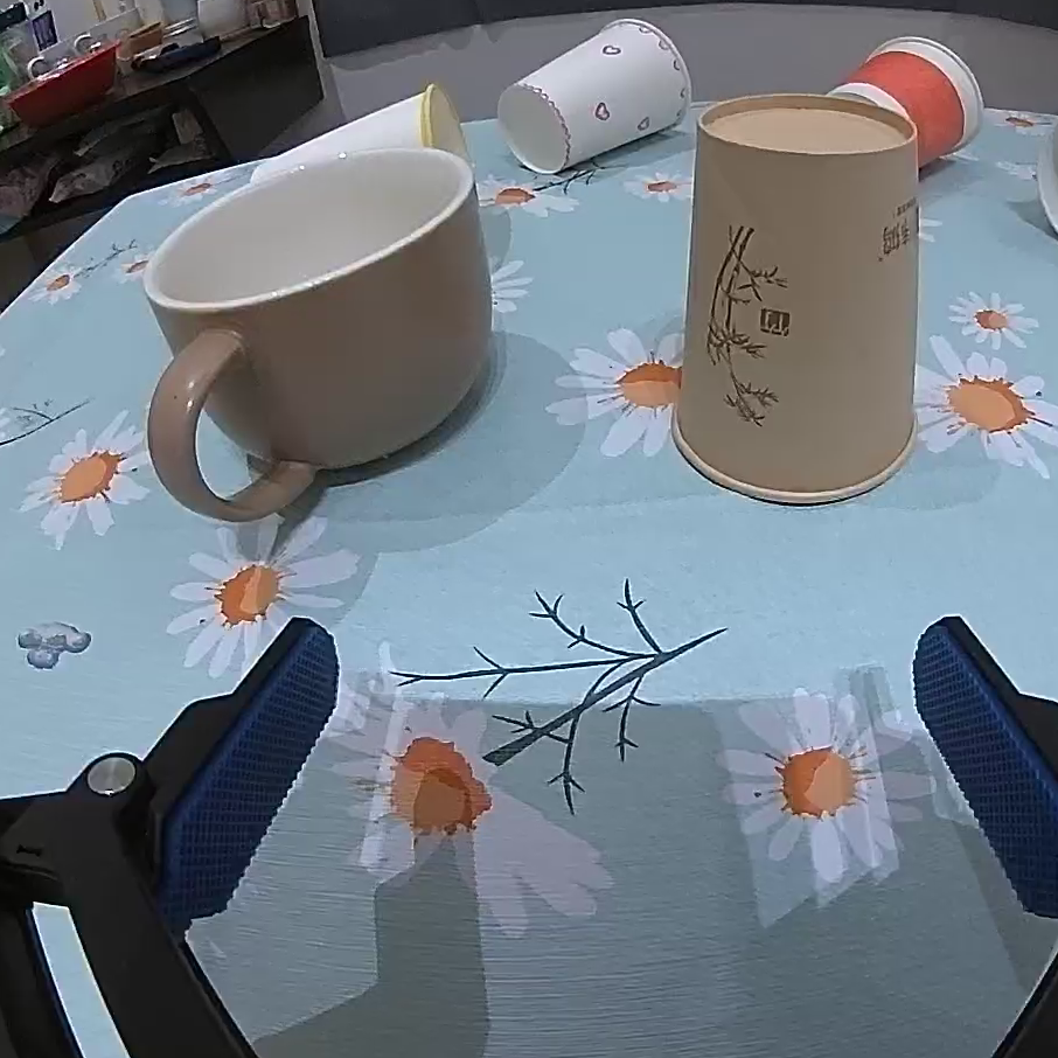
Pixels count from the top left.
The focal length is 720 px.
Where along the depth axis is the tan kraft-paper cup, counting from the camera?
6.0 in from the camera.

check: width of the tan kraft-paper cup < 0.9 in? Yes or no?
No.

